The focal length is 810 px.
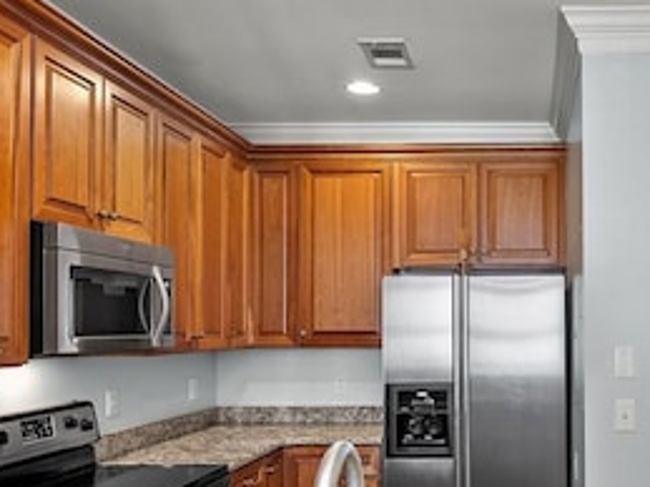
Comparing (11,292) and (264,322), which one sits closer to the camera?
(11,292)

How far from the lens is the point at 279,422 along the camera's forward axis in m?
4.76

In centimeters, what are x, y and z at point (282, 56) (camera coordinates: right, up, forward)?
(-14, 74, 348)

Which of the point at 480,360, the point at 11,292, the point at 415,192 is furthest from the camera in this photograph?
the point at 415,192

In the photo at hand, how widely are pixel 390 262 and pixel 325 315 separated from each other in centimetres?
45

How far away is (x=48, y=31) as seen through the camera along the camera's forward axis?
2.88m

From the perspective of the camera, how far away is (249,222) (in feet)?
14.7

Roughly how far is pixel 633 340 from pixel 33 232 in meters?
1.97

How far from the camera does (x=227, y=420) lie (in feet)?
15.7

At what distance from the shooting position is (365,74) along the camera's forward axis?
3.63 m

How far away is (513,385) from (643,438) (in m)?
0.99

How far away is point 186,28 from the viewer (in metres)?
3.25

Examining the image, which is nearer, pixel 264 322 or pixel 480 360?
pixel 480 360

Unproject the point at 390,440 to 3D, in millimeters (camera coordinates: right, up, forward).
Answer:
(307, -921, 3722)

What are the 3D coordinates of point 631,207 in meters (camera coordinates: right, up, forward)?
(1.06, 0.13, 2.69)

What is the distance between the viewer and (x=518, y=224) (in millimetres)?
4226

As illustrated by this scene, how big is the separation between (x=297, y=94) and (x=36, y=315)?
1728 mm

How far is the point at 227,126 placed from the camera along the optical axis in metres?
4.36

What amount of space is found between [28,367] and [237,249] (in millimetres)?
1332

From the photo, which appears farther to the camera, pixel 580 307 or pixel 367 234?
pixel 367 234

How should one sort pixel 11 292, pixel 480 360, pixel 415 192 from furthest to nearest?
pixel 415 192, pixel 480 360, pixel 11 292

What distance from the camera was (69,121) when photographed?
2998mm

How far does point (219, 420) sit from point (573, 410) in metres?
2.20
